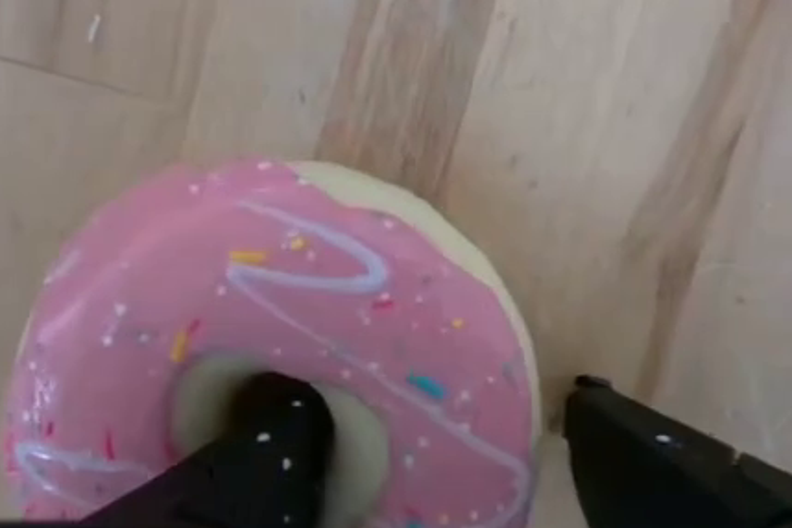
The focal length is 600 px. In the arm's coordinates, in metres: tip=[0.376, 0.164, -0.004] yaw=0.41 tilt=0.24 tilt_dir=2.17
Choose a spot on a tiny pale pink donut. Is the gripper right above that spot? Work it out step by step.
Tiny pale pink donut: at (226, 264)
Where the gripper would land: (444, 398)
Gap right in the picture: about -0.030 m
Gap up in the picture: about 0.026 m
Picture right, in the arm's axes = (cos(yaw), sin(yaw)) = (cos(0.41), sin(0.41)) = (0.917, 0.399)
Picture up, in the arm's axes = (-sin(yaw), cos(yaw)) = (-0.399, 0.917)
Move = gap right * picture right + gap up * picture up = -0.030 * (0.917, 0.399) + 0.026 * (-0.399, 0.917) = (-0.038, 0.012) m
Target = tip + move = (0.376, 0.164) + (-0.038, 0.012) = (0.338, 0.176) m
Length of the move = sqrt((-0.038)^2 + 0.012^2) = 0.040 m
Lined up (within 0.02 m)? 0.040 >= 0.02, so no
